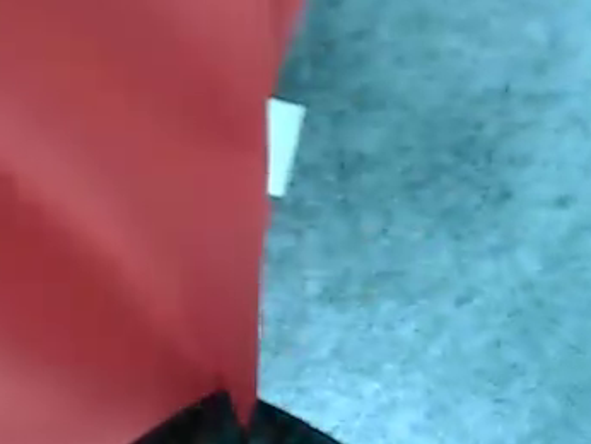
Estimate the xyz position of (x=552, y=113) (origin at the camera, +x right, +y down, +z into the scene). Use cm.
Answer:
(4.6, -1.9, 14.0)

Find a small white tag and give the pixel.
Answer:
(280, 146)

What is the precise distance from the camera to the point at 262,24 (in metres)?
0.109

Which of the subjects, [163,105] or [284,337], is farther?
[284,337]

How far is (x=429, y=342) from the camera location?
0.157m

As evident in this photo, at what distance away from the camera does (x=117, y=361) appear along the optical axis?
125 mm

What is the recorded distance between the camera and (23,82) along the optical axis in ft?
0.338

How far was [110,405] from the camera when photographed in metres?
0.127

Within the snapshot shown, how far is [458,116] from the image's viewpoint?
0.441 ft

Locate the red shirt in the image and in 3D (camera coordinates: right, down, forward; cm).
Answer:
[0, 217], at (-4.2, -0.1, 10.9)

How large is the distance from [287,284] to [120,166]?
4.1 centimetres

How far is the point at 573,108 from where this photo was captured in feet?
0.463

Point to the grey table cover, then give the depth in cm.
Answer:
[562, 181], 14.8 cm

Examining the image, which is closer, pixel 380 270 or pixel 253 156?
pixel 253 156

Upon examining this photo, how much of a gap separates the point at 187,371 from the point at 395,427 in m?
0.058

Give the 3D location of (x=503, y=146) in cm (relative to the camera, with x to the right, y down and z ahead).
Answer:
(3.7, -1.3, 14.0)

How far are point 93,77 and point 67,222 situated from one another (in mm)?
22

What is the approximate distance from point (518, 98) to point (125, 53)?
6.9 centimetres

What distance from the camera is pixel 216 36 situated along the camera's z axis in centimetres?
10.7

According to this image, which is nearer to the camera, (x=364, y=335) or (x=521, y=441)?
(x=364, y=335)
